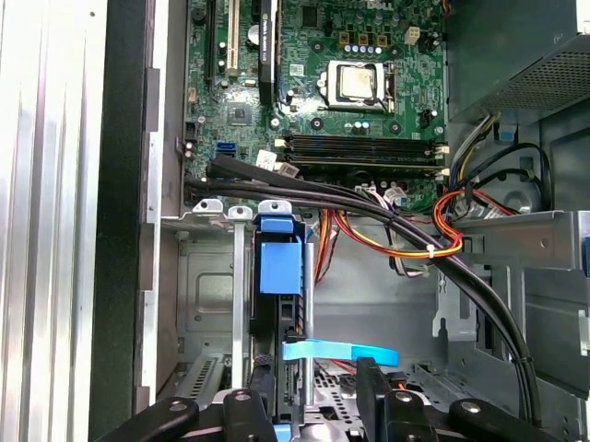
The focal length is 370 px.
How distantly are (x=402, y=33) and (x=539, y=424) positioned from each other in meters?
0.337

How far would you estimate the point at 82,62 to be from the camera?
0.341 m

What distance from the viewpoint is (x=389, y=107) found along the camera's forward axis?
13.55 inches

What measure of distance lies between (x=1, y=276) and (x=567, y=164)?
52.8 cm

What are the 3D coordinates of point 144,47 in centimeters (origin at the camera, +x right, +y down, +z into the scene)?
(-7.2, -8.5, 17.2)

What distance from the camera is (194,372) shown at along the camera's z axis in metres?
0.282

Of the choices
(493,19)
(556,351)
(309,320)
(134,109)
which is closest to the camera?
(134,109)

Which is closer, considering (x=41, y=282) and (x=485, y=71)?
(x=485, y=71)

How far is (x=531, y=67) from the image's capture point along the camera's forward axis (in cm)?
25.4

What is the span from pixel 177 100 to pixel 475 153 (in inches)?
11.17

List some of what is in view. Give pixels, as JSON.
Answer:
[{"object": "black cables", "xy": [369, 207]}]

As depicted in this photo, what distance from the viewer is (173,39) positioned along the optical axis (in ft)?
0.955

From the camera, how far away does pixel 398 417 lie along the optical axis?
97 millimetres

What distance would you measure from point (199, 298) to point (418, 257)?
0.195 metres

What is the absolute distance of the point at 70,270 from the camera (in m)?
0.328

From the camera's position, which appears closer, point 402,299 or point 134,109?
point 134,109

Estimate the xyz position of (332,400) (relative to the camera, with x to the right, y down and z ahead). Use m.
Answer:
(0.028, 0.134, 0.277)

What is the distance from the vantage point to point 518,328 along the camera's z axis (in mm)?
225
